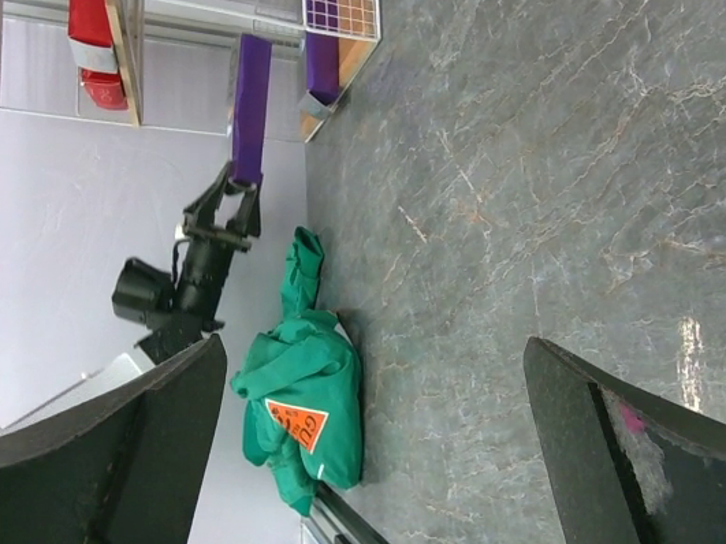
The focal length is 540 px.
distance to the spot at pixel (56,212) minus distance to the spot at pixel (450,153) (m)	0.37
farther item, the spot at pixel (73,510) vs the spot at pixel (451,108)	spot at pixel (451,108)
farther one between the spot at pixel (11,192) and the spot at pixel (179,498)	spot at pixel (11,192)
estimated depth of the spot at pixel (356,145) (m)	0.63
